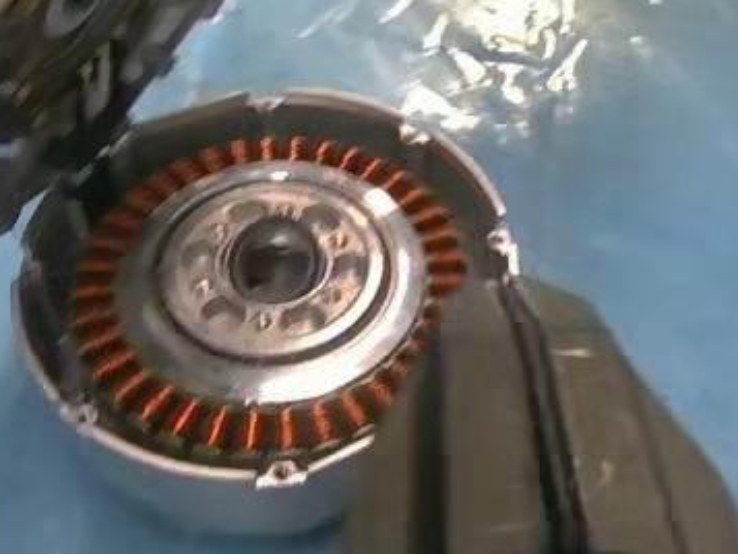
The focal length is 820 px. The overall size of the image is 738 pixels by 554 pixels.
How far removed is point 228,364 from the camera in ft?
0.480

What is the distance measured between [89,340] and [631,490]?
0.112 metres

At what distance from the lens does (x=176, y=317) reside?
0.152 metres

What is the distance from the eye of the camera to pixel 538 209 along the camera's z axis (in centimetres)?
20.3

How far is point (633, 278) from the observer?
0.625 ft

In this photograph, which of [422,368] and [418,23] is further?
[418,23]

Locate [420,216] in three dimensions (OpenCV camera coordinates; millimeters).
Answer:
(11, -12, 168)

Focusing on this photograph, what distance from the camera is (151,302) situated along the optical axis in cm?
15.4

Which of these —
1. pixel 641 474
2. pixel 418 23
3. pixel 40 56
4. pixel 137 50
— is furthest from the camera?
pixel 418 23

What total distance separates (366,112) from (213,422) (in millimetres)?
74

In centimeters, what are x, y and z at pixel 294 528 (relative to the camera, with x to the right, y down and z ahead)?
(-1.2, 4.3, 14.2)

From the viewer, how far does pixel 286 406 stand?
14.2 cm

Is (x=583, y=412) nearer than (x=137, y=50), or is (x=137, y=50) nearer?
(x=583, y=412)

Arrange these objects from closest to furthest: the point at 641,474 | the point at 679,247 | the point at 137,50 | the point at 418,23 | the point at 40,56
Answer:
1. the point at 641,474
2. the point at 40,56
3. the point at 137,50
4. the point at 679,247
5. the point at 418,23

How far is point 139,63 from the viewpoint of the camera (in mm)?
159

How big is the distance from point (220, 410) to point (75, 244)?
0.048 m

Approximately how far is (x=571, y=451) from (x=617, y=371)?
0.012 m

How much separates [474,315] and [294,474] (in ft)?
0.191

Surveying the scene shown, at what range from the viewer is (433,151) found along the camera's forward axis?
0.171 m

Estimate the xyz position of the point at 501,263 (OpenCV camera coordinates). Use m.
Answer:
(0.026, -0.002, 0.157)

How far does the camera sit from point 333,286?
0.157 metres

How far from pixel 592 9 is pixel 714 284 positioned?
0.113m
